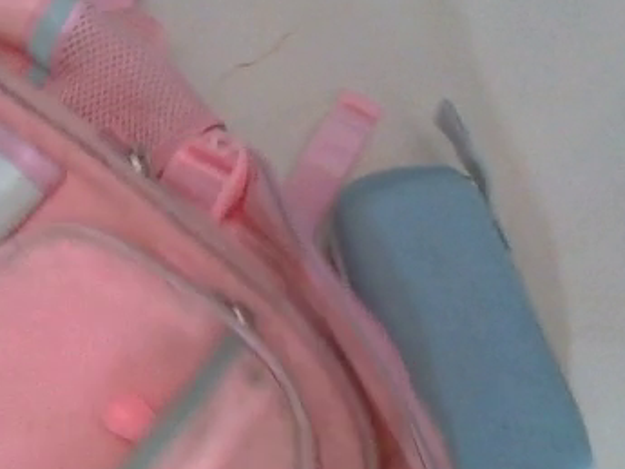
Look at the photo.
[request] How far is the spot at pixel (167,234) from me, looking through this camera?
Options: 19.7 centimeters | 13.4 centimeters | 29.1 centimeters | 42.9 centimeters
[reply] 29.1 centimeters
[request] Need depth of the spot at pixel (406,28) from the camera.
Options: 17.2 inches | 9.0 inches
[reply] 17.2 inches
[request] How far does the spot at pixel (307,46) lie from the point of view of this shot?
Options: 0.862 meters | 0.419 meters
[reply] 0.419 meters
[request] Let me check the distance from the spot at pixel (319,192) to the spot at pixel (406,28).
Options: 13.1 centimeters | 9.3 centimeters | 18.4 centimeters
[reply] 13.1 centimeters
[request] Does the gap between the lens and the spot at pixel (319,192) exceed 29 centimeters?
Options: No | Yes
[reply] Yes
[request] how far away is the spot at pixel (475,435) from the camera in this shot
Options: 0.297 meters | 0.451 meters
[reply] 0.297 meters
